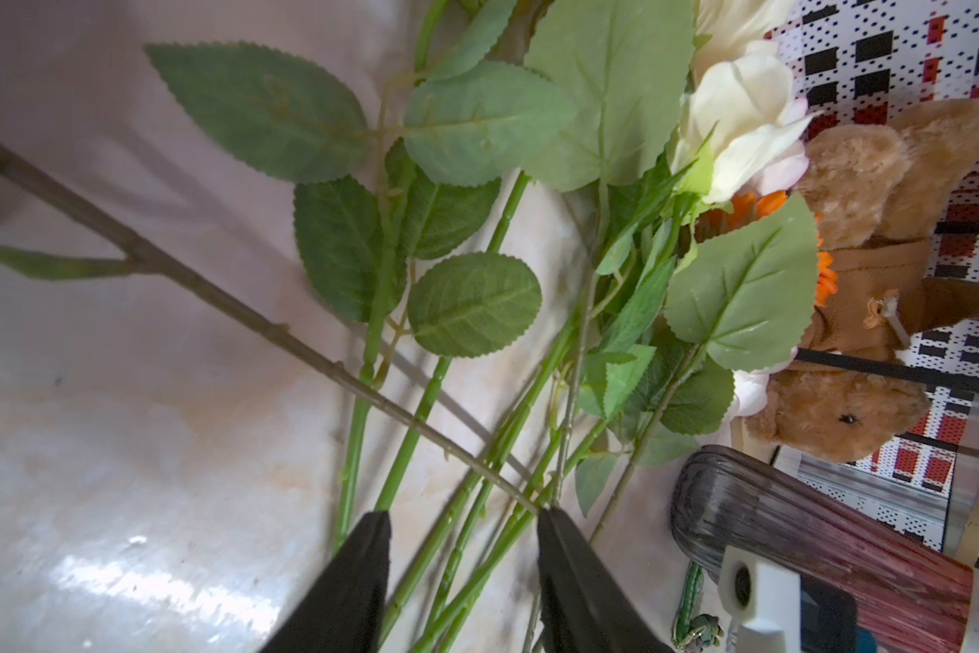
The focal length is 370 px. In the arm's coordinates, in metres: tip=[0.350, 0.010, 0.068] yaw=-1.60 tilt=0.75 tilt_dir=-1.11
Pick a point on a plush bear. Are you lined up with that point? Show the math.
Plush bear: pixel (850, 225)
Where the gripper would land if it went straight down: (367, 447)
Error right in the image: about 0.385 m
Error up in the image: about 0.092 m
Image right, in the arm's axes = (cos(yaw), sin(yaw)) = (cos(-1.60), sin(-1.60)) = (-0.029, -1.000)
Image up, in the arm's axes = (-sin(yaw), cos(yaw)) = (1.000, -0.029)
Move = error right * image right + error up * image up = 0.385 * (-0.029, -1.000) + 0.092 * (1.000, -0.029) = (0.081, -0.388) m
Goal = tip + move = (0.350, 0.010) + (0.081, -0.388) = (0.431, -0.378) m
Length of the move = sqrt(0.081^2 + (-0.388)^2) = 0.396 m
Lined up (within 0.02 m)? 0.396 >= 0.02, so no
